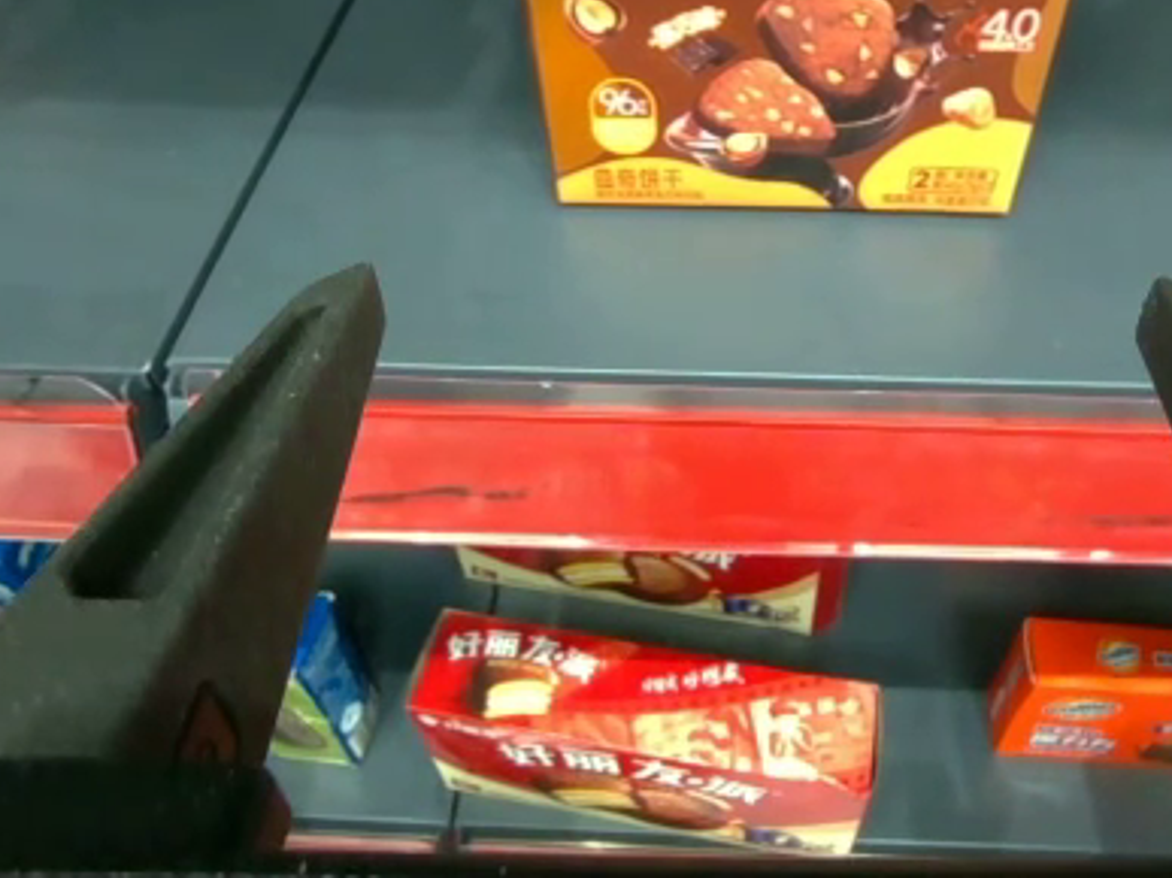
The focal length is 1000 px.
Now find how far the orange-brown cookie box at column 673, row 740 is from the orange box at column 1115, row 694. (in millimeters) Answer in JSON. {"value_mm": 244}
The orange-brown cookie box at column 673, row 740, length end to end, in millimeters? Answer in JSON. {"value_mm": 242}
